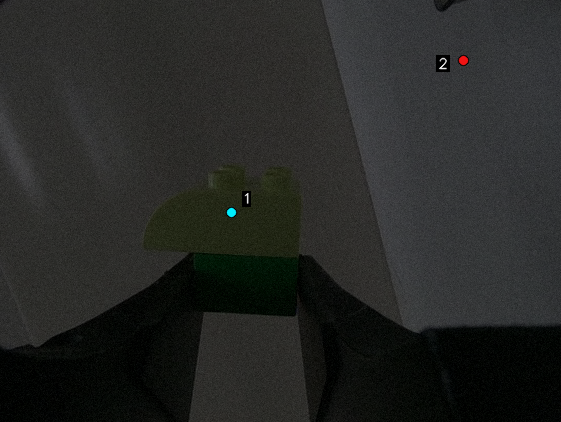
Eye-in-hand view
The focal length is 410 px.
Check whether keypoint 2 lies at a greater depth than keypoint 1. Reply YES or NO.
YES

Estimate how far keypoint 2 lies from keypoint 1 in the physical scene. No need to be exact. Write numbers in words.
twenty-nine centimetres

